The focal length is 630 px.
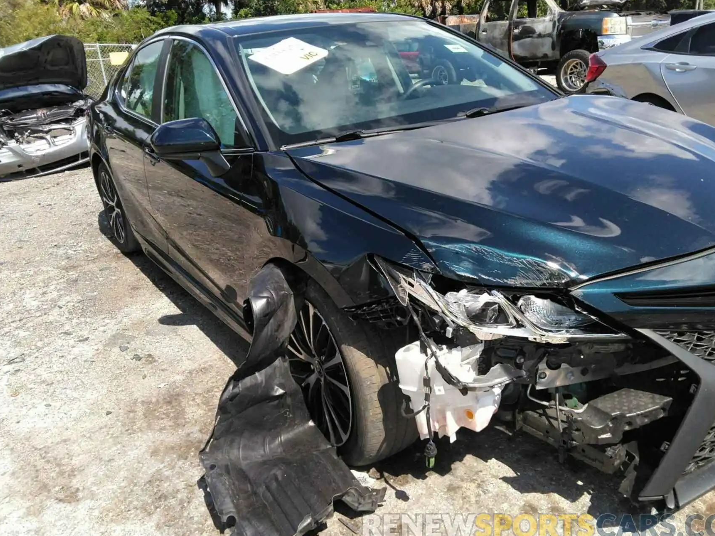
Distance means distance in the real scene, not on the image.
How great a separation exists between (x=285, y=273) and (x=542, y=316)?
1.06 metres

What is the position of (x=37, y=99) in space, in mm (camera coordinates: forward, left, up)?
(9049, 4518, 2390)

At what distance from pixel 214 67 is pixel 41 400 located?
1.94 m

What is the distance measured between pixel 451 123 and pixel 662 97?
4237 mm

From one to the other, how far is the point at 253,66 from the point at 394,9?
3575cm

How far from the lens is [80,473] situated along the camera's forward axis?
2.78 metres

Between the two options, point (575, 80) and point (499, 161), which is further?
point (575, 80)

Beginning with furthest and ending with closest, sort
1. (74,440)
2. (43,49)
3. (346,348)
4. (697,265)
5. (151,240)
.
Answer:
1. (43,49)
2. (151,240)
3. (74,440)
4. (346,348)
5. (697,265)

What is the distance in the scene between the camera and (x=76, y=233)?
615 centimetres

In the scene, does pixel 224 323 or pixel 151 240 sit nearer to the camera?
pixel 224 323

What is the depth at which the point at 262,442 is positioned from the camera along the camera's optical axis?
8.00 ft

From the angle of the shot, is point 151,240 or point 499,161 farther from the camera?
point 151,240

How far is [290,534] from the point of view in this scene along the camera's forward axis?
2102 millimetres

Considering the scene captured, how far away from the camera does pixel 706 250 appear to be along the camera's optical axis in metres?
1.85

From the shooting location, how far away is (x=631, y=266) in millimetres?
1809

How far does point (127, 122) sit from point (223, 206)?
1.76m

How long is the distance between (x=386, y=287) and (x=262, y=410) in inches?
31.4

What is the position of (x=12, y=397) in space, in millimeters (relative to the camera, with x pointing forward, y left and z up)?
(3440, 1834, -690)

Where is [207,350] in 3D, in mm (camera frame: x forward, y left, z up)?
(3676, 858, -474)

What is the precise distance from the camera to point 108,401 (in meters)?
3.30

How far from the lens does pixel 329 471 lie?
231 centimetres

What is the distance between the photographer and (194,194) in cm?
315

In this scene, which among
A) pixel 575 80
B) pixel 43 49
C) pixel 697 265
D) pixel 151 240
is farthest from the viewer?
pixel 575 80
